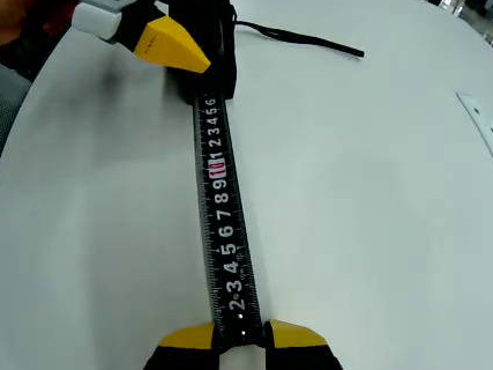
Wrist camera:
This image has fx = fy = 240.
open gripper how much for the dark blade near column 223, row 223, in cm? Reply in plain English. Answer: For the dark blade near column 223, row 223, the width is 2.1 cm.
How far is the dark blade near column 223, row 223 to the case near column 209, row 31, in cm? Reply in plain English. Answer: The distance from the dark blade near column 223, row 223 to the case near column 209, row 31 is 12.5 cm.
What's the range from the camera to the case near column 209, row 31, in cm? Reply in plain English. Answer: The case near column 209, row 31 is at a depth of 13.0 cm.
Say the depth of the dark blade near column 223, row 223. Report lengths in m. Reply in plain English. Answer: The dark blade near column 223, row 223 sits 0.127 m from the camera.
